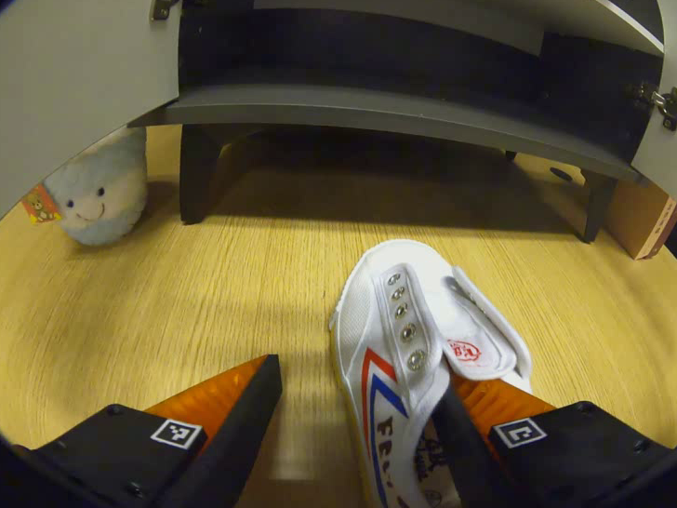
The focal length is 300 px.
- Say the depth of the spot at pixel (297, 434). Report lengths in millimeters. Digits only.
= 145
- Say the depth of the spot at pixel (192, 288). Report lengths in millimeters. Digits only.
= 213
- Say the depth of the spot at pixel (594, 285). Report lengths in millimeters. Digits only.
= 244
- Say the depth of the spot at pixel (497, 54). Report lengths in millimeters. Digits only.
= 345
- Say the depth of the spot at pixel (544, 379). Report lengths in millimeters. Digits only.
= 171
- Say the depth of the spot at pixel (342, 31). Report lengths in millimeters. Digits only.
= 340
